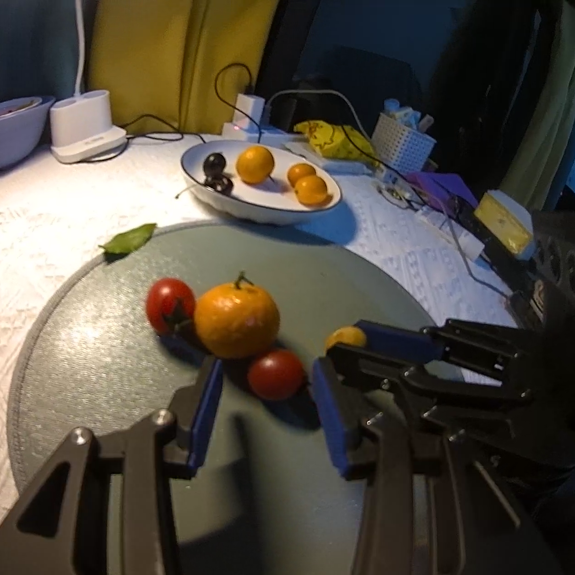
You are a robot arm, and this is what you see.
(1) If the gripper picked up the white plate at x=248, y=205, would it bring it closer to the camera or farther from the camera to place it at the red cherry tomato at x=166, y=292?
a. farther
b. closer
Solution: b
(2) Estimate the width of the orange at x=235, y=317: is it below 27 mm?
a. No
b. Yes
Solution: a
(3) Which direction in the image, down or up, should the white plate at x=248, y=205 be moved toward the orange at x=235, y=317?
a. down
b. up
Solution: a
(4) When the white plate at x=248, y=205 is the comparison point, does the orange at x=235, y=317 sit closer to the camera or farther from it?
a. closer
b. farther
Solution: a
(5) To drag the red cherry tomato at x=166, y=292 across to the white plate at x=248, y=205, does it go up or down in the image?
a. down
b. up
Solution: b
